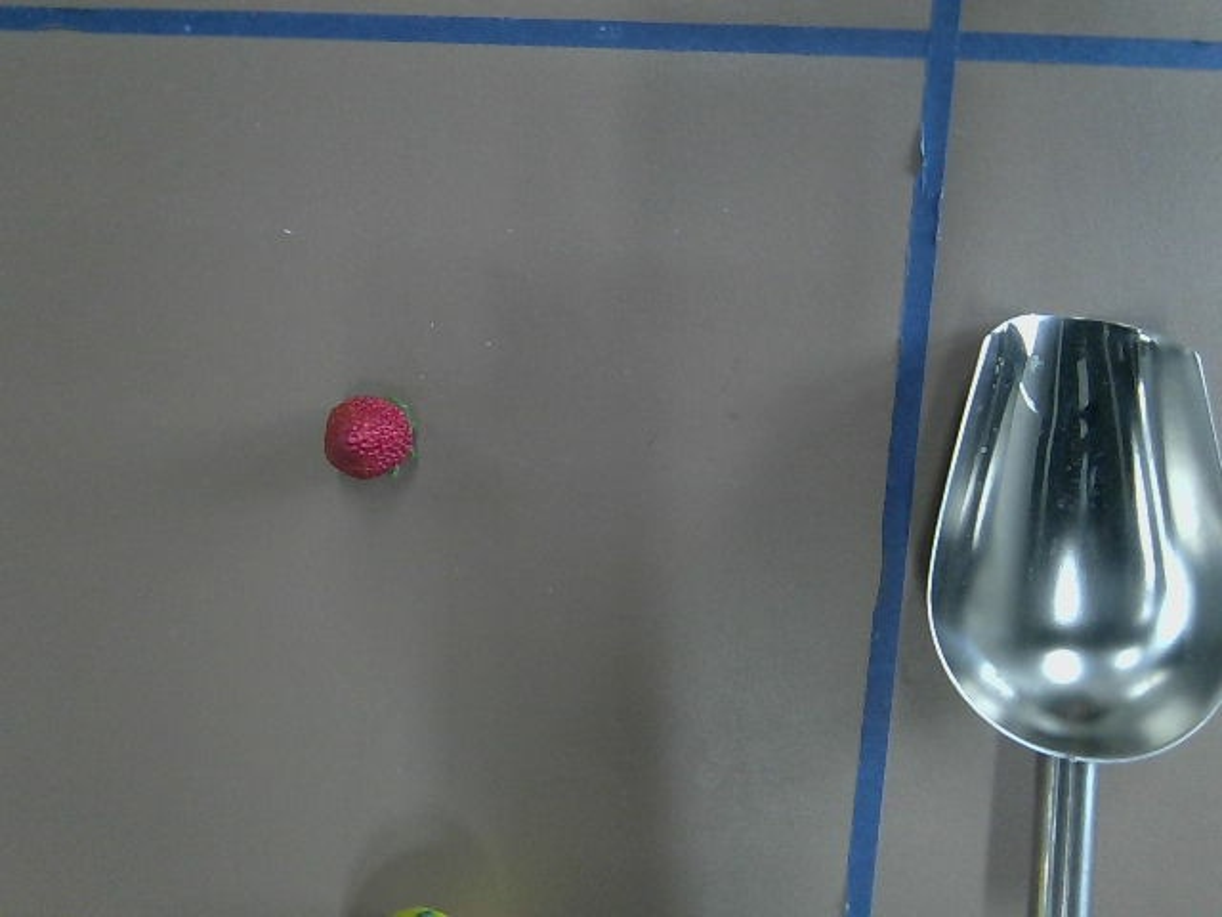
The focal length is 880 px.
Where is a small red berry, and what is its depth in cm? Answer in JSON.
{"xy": [369, 438], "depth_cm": 32.2}
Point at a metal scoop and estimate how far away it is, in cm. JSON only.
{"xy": [1079, 535], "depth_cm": 30.1}
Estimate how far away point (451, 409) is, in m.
0.341
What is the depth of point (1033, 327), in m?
0.312
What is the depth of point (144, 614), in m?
0.358
